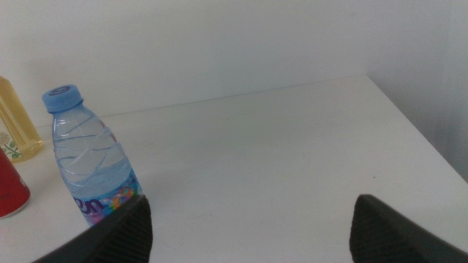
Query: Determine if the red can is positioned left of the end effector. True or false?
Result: True.
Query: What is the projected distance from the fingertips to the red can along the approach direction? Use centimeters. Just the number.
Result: 27
